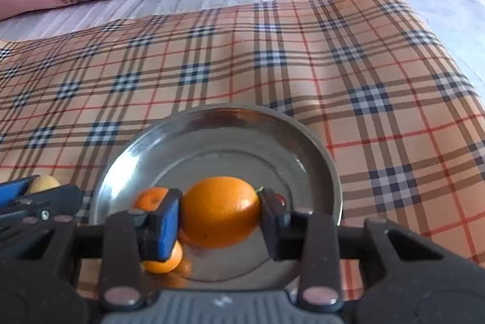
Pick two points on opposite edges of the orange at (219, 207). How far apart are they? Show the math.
Real size ≈ 2.8 cm
Edge pixels: (219, 176), (219, 247)
Size in pixels = 247 − 176 = 71 px
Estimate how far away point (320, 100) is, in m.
0.338
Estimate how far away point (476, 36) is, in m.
0.487
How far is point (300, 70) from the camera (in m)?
0.384
